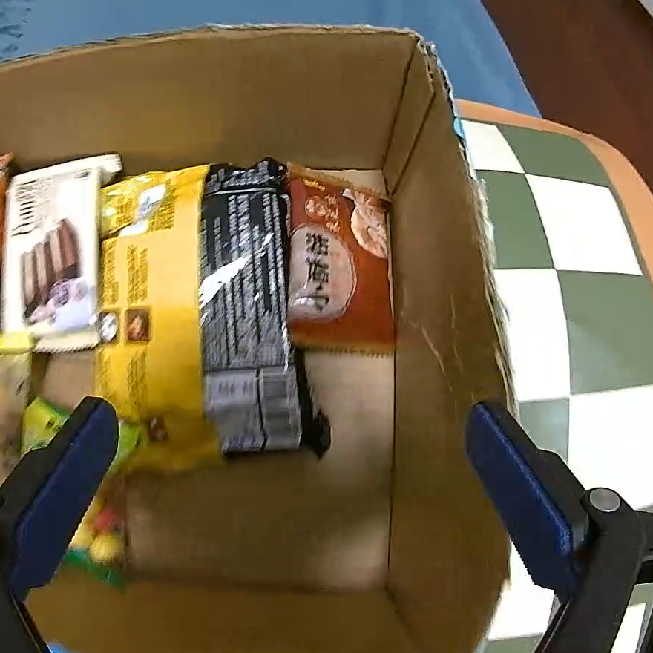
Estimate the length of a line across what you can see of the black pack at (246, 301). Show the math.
Real size ≈ 13.8 cm
Edges: (225, 169), (270, 452)
Size in pixels = √((270 − 225)² + (452 − 169)²) = 287 px
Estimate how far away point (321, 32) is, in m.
0.172
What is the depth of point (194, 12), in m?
0.785
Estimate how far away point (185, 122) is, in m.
0.224
